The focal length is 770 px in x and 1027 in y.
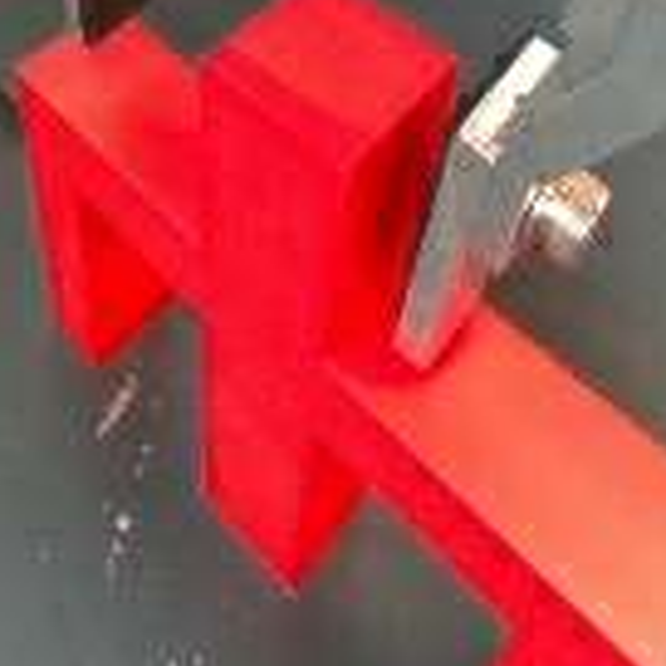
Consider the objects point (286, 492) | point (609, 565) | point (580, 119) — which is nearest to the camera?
point (580, 119)

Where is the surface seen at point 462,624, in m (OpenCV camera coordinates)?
(0.030, 0.052, 0.194)

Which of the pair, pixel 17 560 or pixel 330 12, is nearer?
pixel 330 12

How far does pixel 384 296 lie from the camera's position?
0.485 feet

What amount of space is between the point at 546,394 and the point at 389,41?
5.3 cm

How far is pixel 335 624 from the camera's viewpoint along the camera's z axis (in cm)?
18.8

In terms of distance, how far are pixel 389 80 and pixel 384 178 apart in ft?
0.039

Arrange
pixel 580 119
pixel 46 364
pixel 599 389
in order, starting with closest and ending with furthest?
pixel 580 119, pixel 599 389, pixel 46 364

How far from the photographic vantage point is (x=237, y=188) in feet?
0.434

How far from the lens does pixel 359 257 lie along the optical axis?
0.431ft

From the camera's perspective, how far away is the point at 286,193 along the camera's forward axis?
0.410 ft

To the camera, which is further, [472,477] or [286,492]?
[286,492]

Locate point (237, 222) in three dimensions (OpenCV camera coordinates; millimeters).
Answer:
(-17, -15, 137)

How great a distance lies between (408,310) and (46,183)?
10.2 centimetres

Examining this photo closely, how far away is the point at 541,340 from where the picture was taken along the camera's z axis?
194mm

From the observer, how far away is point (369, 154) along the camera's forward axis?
0.118 meters

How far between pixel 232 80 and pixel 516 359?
0.063m

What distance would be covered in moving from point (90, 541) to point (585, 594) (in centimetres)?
11.8

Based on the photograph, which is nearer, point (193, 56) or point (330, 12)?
point (330, 12)

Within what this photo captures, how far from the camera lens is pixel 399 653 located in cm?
18.7

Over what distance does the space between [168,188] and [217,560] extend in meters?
0.075

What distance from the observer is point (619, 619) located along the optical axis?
12.3 cm

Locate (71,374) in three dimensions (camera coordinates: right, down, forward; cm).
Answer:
(-7.5, 0.9, 21.1)
